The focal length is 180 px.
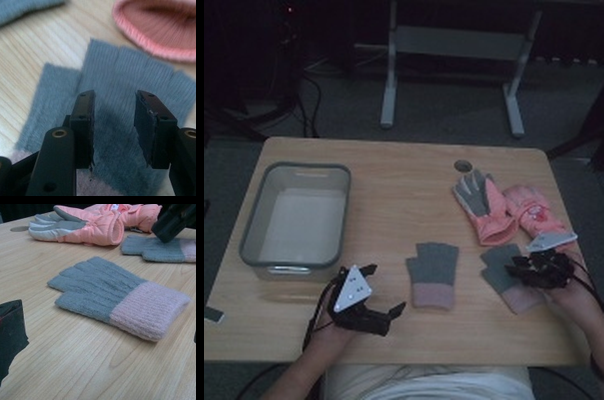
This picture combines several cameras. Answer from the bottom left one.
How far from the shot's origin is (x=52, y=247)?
13.33 inches

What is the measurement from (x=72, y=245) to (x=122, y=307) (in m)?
0.221

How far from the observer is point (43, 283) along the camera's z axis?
238 millimetres

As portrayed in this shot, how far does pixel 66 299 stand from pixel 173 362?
0.397 ft

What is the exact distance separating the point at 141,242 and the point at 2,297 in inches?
9.85

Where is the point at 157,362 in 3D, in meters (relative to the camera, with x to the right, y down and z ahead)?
(0.048, 0.050, 0.146)

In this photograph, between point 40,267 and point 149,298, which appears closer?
point 149,298

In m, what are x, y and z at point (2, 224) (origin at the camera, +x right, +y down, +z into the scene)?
(-0.259, -0.208, 0.470)

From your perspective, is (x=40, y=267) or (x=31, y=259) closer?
(x=40, y=267)

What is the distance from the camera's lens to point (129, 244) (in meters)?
0.323

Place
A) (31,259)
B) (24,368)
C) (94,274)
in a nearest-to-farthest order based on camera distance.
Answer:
(24,368), (94,274), (31,259)

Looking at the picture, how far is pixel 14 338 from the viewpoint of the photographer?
8.3 centimetres

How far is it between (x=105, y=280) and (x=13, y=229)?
34.5 centimetres

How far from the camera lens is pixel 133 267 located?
0.907ft

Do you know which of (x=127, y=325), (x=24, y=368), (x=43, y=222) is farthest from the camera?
(x=43, y=222)

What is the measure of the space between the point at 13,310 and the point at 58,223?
0.325 meters

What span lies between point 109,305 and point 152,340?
0.176 ft

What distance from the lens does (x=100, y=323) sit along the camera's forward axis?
18.1 centimetres

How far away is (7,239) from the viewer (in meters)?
0.377

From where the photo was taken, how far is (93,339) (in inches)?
6.47

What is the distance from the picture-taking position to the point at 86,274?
9.41 inches

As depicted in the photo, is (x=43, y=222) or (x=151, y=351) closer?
(x=151, y=351)

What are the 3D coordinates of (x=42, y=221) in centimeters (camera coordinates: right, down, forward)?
(-12.4, -17.9, 39.2)
